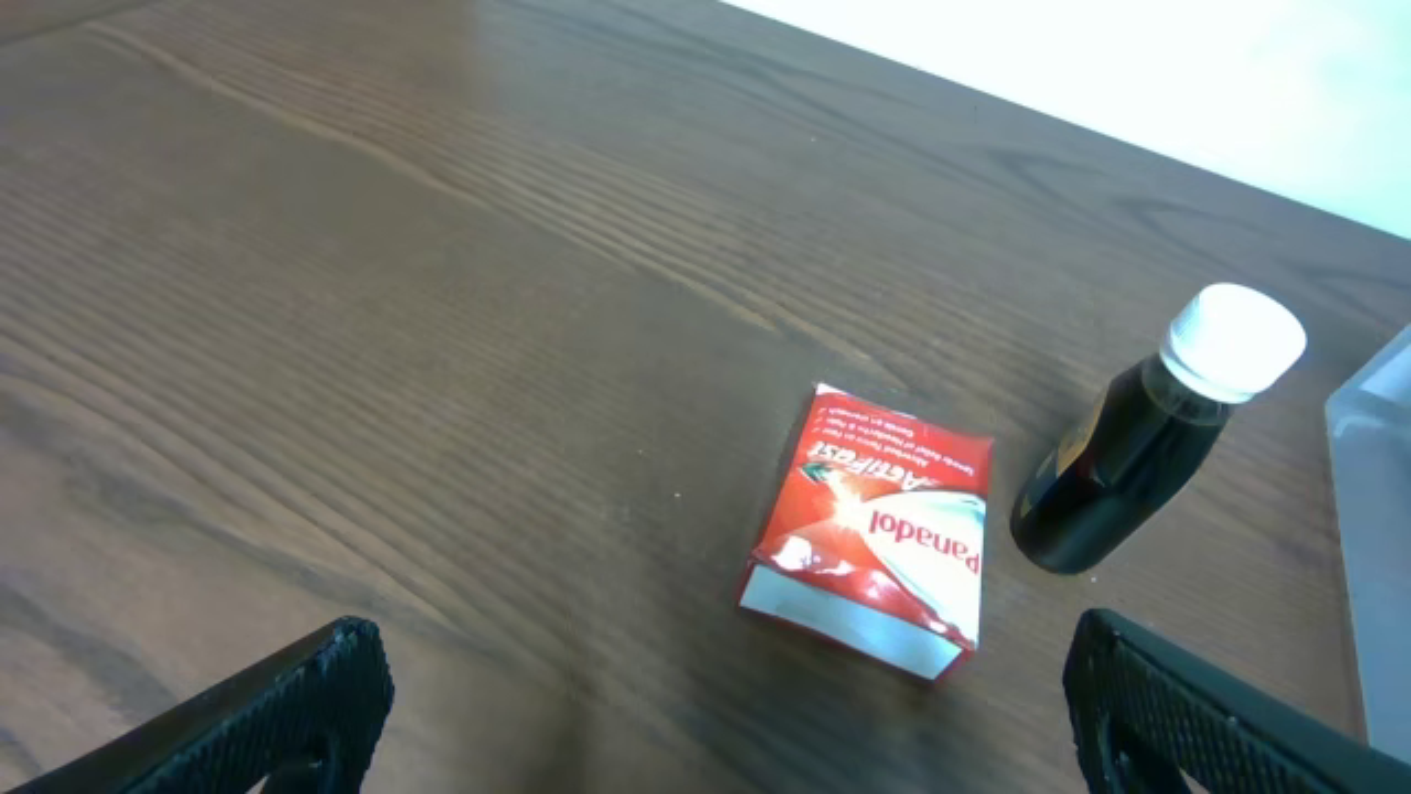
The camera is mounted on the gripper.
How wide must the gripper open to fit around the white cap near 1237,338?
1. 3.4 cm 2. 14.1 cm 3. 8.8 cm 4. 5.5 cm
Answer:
1
